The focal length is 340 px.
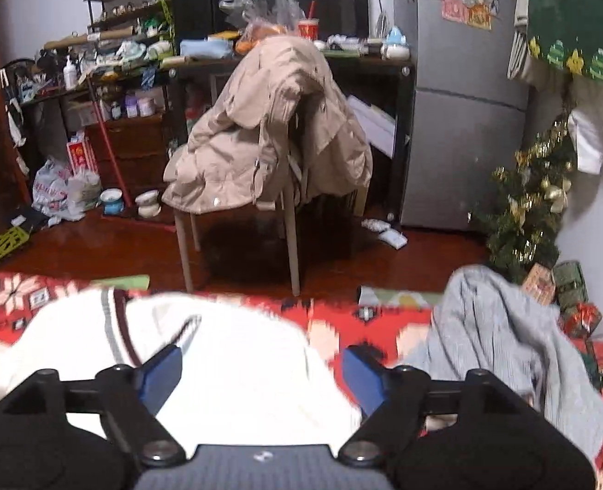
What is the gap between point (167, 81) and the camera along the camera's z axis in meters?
1.387

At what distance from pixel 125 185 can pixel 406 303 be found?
147.5 centimetres

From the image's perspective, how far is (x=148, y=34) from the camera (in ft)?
4.726

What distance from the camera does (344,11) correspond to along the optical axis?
1421 mm

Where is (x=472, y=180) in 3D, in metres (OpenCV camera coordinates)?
(0.729, -0.278, 1.311)

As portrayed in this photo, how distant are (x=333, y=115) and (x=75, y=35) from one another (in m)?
1.791

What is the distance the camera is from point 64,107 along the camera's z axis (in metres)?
1.815

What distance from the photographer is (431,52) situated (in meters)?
1.055

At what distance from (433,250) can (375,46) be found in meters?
0.865

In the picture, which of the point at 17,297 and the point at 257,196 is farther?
the point at 257,196

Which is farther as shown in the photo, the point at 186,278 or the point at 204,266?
the point at 204,266

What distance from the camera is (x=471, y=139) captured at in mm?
1214

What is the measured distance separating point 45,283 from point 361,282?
0.981 meters

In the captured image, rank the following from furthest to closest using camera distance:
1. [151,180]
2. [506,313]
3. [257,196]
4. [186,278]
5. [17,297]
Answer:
[151,180], [186,278], [257,196], [17,297], [506,313]

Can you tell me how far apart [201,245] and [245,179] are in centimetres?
63.2

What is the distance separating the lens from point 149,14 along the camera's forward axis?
55.17 inches

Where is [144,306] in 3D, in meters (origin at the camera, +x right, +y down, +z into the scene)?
(-0.161, 0.063, 0.323)

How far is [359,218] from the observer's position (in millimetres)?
1553

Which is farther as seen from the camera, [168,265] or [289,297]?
[168,265]

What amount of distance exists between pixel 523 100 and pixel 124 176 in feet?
6.269

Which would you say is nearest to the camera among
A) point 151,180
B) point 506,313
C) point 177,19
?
point 506,313

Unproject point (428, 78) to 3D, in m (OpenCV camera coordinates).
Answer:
(0.489, -0.622, 1.113)

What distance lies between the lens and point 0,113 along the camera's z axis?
1.291m
